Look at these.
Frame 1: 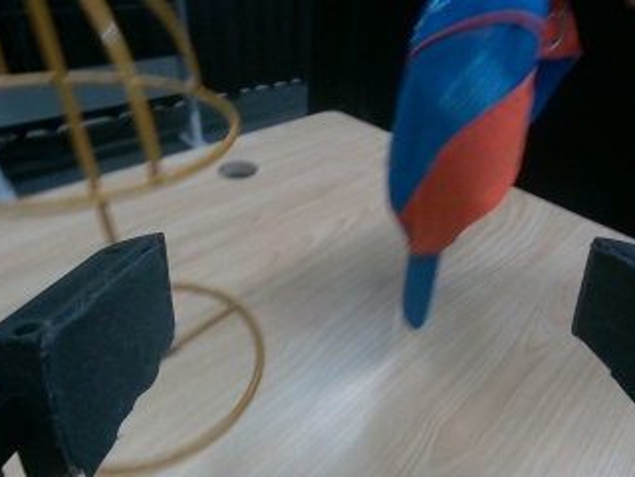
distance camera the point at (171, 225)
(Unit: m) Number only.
0.453

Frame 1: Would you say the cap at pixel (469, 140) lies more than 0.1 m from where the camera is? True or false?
true

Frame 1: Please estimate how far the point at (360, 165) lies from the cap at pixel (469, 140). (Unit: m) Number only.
0.401

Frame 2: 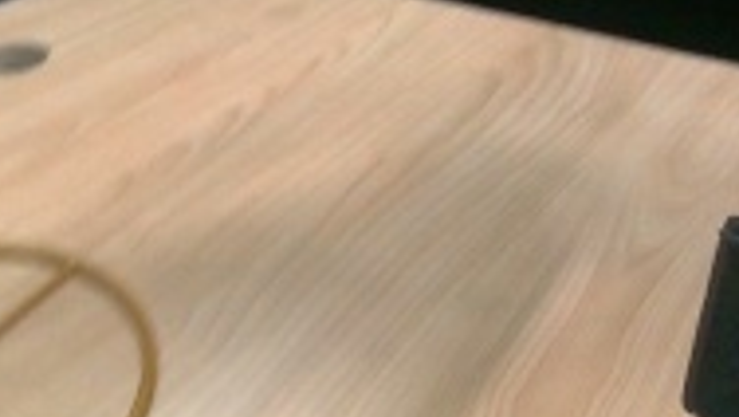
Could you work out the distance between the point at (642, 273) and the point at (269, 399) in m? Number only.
0.172

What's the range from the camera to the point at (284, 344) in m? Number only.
0.323

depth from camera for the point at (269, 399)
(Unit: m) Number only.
0.299

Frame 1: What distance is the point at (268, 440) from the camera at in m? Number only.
0.270

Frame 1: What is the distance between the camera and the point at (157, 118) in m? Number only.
2.170

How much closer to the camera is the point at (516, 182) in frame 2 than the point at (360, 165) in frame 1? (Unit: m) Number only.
0.142

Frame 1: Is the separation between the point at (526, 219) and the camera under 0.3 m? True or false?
false

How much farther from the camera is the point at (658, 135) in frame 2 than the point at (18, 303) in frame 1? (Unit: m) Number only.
0.130

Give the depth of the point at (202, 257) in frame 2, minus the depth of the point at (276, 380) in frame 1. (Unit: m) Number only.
0.060

